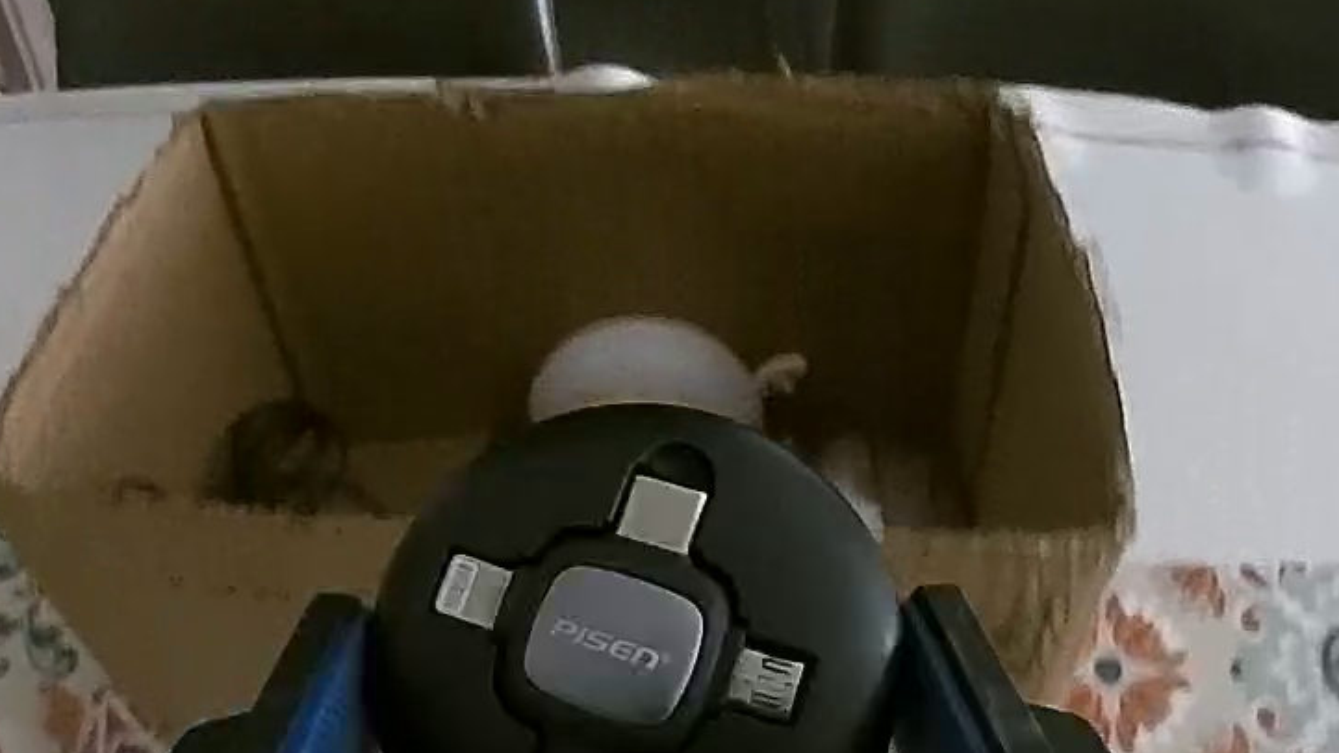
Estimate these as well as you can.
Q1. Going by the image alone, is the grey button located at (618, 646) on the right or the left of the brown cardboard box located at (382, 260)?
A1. right

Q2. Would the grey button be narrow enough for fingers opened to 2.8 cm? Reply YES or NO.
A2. YES.

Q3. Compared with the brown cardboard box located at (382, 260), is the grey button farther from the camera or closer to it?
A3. closer

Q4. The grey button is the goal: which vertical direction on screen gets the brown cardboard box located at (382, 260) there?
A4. down

